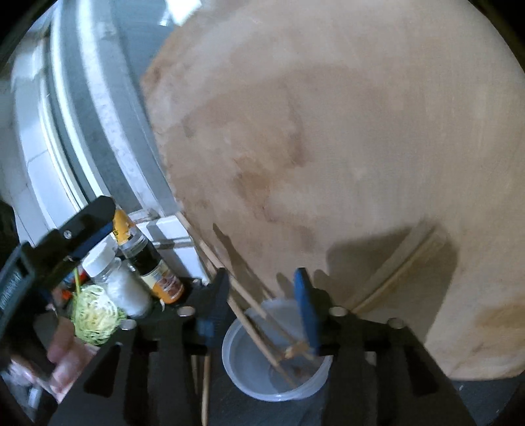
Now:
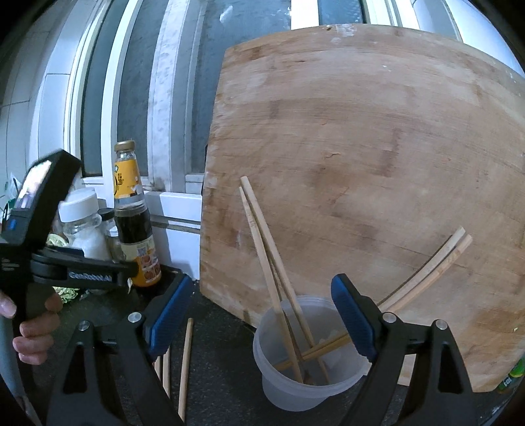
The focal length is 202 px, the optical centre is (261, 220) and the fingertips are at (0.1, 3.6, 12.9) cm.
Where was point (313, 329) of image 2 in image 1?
[291, 327]
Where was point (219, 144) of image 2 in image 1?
[170, 172]
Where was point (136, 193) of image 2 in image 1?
[132, 235]
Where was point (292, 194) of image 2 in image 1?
[231, 206]
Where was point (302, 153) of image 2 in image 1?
[222, 164]
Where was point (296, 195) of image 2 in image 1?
[235, 206]
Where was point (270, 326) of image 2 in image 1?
[242, 336]
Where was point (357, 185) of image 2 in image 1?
[278, 185]
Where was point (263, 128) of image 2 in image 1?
[188, 148]
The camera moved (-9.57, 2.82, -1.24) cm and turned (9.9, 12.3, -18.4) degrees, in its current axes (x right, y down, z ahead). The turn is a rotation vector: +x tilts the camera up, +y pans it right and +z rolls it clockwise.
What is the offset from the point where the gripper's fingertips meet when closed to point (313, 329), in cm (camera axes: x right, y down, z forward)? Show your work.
In image 1: (291, 327)
Lens distortion: too large to triangulate
Depth ~ 16.5 cm
Right of the camera ~ 4.9 cm
Down from the camera ~ 10.2 cm
From the fingertips = (right, down, depth) - fingertips = (4.9, 10.2, 16.5) - (0.1, 3.6, 12.9) = (4.8, 6.6, 3.6) cm
Between the fingers? no
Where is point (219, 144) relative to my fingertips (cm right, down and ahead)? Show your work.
In image 1: (170, 172)
Lens distortion: small
Corrected for the turn = (170, 172) rotated by (-9.9, -12.3, 18.4) degrees = (134, 168)
Parallax in x = 134 - 219 = -85 px
Pixels from centre = 134 - 261 = -127 px
Depth = (focal length * move right - pixels from centre * move ahead) / parallax = (202 * (-9.57) - (-127) * (-1.24)) / (-85) = (-1933.14 - 157.48) / (-85) = -2090.62 / (-85) = 24.6 cm
Right of the camera ~ -5.6 cm
Down from the camera ~ -9.9 cm
From the fingertips = (right, down, depth) - fingertips = (-5.6, -9.9, 24.6) - (0.1, 3.6, 12.9) = (-5.7, -13.5, 11.7) cm
Between the fingers? no
